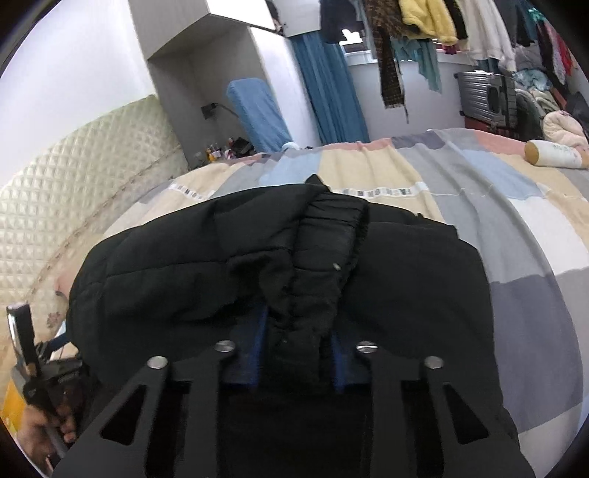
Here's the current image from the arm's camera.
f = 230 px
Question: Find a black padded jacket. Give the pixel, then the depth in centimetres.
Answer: x=228, y=265, 12.1 centimetres

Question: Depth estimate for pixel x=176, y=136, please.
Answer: Approximately 93.1 centimetres.

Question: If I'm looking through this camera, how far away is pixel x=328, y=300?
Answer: Approximately 10.8 centimetres.

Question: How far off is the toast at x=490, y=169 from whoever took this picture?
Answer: I don't see the toast anywhere in the frame.

